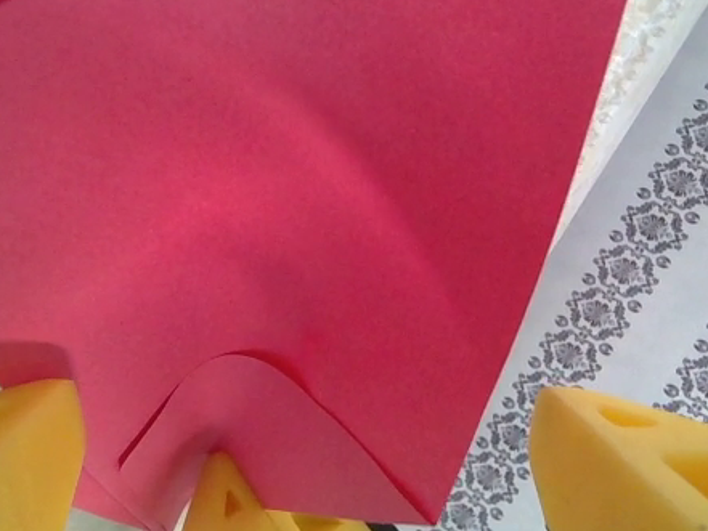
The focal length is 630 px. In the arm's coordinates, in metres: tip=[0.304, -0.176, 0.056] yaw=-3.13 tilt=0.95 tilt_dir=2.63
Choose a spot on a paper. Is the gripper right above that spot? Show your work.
Paper: pixel (53, 130)
Spot straight below the gripper: (178, 306)
Offset right in the image: about -0.005 m
Offset up in the image: about 0.039 m
Image right, in the arm's axes = (cos(yaw), sin(yaw)) = (cos(-3.13), sin(-3.13)) = (-1.000, -0.012)
Image up, in the arm's axes = (-sin(yaw), cos(yaw)) = (0.012, -1.000)
Move = offset right * image right + offset up * image up = -0.005 * (-1.000, -0.012) + 0.039 * (0.012, -1.000) = (0.005, -0.039) m
New position = tip + move = (0.304, -0.176) + (0.005, -0.039) = (0.309, -0.215) m
Length of the move = sqrt(0.005^2 + (-0.039)^2) = 0.039 m
Lined up (within 0.02 m)? 0.039 >= 0.02, so no
